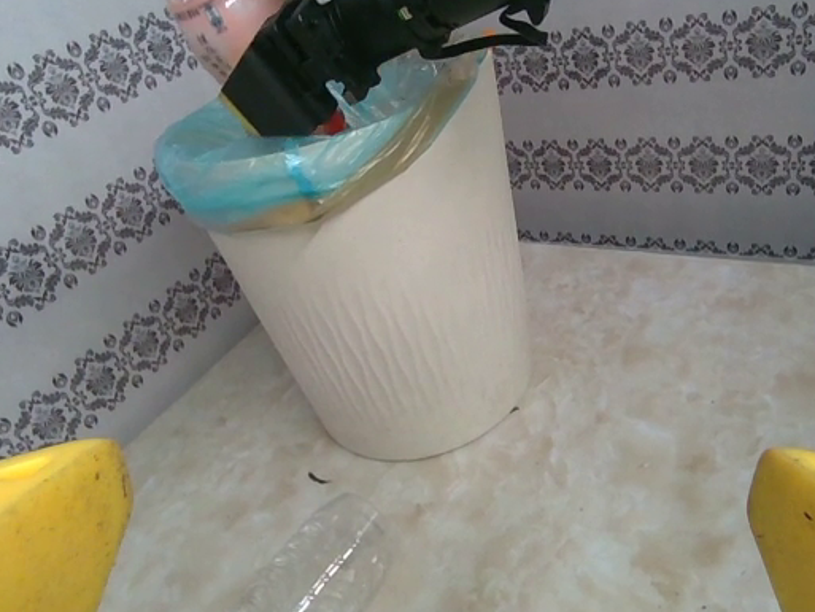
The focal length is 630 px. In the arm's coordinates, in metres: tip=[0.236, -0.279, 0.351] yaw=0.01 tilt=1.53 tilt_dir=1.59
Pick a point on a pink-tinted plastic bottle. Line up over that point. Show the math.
Pink-tinted plastic bottle: at (220, 3)
Going straight down, the gripper lands: below the picture
Offset right in the picture ≈ -0.116 m
Offset up in the picture ≈ 0.314 m
Picture right, in the arm's axes = (cos(yaw), sin(yaw)) = (cos(0.01), sin(0.01)) = (1.000, 0.010)
Picture up, in the arm's axes = (-sin(yaw), cos(yaw)) = (-0.010, 1.000)
Move = offset right × picture right + offset up × picture up = -0.116 × (1.000, 0.010) + 0.314 × (-0.010, 1.000) = (-0.119, 0.313) m
Goal = tip + move = (0.236, -0.279) + (-0.119, 0.313) = (0.117, 0.034) m
Length of the move = √((-0.119)² + 0.313²) = 0.335 m
Lined up before moving (within 0.02 m)? 0.335 ≥ 0.02, so no
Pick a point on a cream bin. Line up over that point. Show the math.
Cream bin: at (399, 293)
Going straight down, the gripper lands: below the picture
Offset right in the picture ≈ -0.064 m
Offset up in the picture ≈ 0.298 m
Picture right, in the arm's axes = (cos(yaw), sin(yaw)) = (cos(0.01), sin(0.01)) = (1.000, 0.010)
Picture up, in the arm's axes = (-sin(yaw), cos(yaw)) = (-0.010, 1.000)
Move = offset right × picture right + offset up × picture up = -0.064 × (1.000, 0.010) + 0.298 × (-0.010, 1.000) = (-0.067, 0.297) m
Goal = tip + move = (0.236, -0.279) + (-0.067, 0.297) = (0.169, 0.018) m
Length of the move = √((-0.067)² + 0.297²) = 0.304 m
Lined up before moving (within 0.02 m)? 0.304 ≥ 0.02, so no
